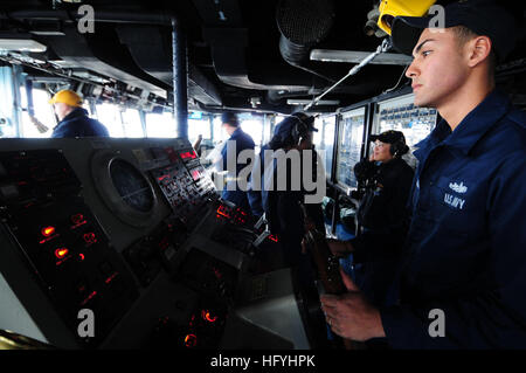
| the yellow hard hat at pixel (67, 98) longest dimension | 0.9 ft |
